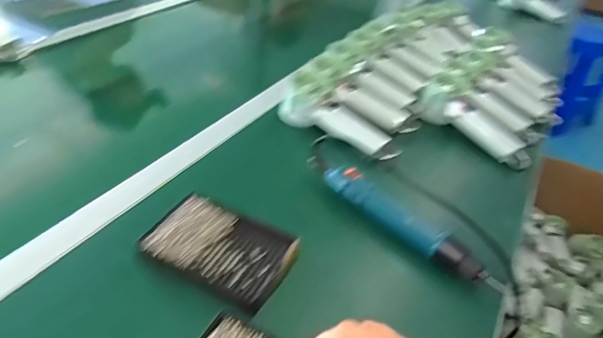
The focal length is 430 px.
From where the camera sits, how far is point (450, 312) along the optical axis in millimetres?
470

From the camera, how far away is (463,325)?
465mm

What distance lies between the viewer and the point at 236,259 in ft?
1.393

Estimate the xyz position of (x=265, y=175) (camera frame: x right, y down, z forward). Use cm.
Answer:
(-4.6, 0.9, 55.1)

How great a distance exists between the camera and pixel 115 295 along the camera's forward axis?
0.533 metres

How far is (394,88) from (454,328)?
414mm

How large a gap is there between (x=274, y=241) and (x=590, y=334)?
1.017 m

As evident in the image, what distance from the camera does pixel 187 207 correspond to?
0.462 metres

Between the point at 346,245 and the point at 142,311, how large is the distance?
0.892ft

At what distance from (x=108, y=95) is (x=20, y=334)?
1213mm

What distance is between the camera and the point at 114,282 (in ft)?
1.755

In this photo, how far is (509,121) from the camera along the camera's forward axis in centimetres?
68.7

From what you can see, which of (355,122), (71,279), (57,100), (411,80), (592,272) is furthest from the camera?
(57,100)

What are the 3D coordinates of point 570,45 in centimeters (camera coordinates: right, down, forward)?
(140.5, -64.5, 223.4)

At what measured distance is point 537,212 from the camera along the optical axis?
1.290 meters

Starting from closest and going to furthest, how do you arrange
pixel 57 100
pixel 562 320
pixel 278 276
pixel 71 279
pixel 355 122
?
pixel 278 276 → pixel 71 279 → pixel 355 122 → pixel 562 320 → pixel 57 100

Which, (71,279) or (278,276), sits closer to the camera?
(278,276)

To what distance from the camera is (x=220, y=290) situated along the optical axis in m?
0.403

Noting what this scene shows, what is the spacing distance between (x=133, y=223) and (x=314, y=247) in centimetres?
23.6

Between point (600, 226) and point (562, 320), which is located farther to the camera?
point (600, 226)

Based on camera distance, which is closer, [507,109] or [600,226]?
[507,109]

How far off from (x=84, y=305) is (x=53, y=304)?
33mm

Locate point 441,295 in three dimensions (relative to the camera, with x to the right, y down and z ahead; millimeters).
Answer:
(155, 140, 471)
